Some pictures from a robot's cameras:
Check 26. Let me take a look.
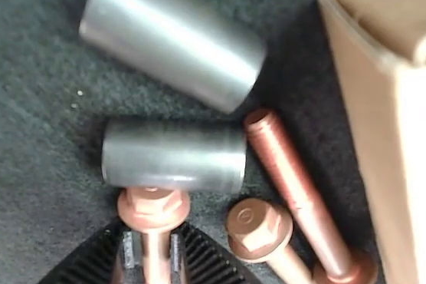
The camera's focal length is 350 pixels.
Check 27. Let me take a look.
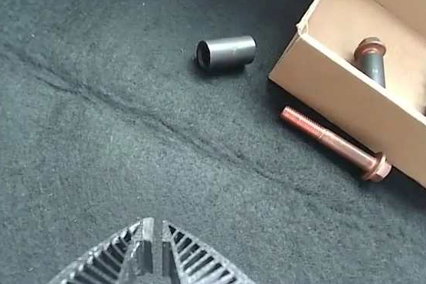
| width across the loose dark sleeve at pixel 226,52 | 1.9 cm |
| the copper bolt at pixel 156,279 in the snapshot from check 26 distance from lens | 12.8 cm |
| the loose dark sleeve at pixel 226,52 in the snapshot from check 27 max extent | 3.9 cm |
